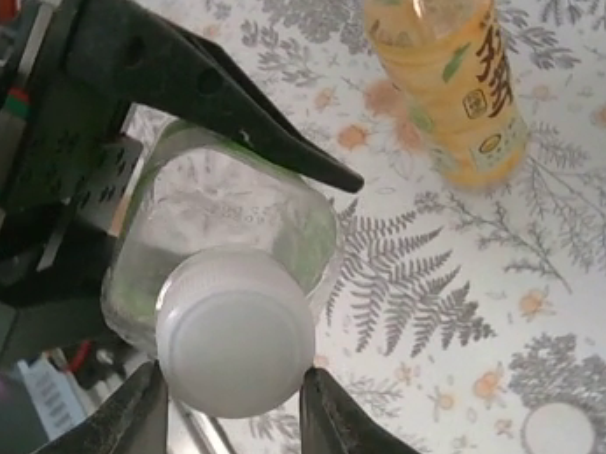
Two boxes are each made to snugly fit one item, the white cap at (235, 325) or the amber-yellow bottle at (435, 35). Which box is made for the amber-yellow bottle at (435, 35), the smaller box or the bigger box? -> the bigger box
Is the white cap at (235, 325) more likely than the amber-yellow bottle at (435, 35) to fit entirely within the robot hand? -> yes
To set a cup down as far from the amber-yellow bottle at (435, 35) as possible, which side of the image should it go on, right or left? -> left
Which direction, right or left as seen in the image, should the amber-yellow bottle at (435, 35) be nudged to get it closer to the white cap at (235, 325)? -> left
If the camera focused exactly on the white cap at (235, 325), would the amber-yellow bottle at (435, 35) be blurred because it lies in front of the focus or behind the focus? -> behind the focus
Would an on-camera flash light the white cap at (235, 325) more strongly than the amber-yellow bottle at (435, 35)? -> yes
